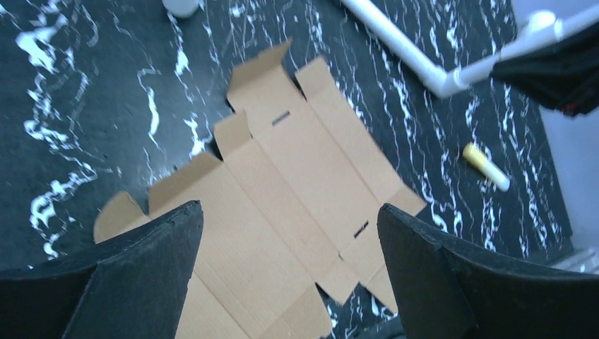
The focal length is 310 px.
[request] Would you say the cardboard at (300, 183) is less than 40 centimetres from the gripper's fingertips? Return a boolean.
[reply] true
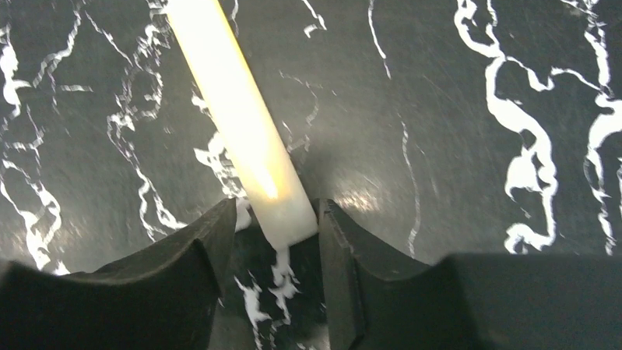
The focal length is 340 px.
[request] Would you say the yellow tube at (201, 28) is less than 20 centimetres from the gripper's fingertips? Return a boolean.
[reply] true
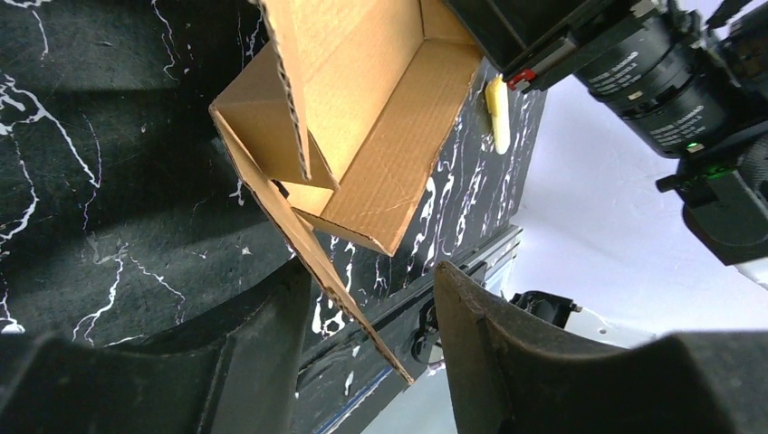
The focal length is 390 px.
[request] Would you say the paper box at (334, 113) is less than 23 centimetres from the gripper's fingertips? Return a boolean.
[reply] true
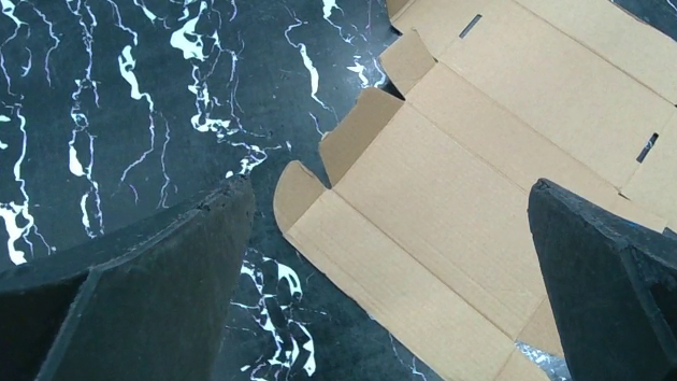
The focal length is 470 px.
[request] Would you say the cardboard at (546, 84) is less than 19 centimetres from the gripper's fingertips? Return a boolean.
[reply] false
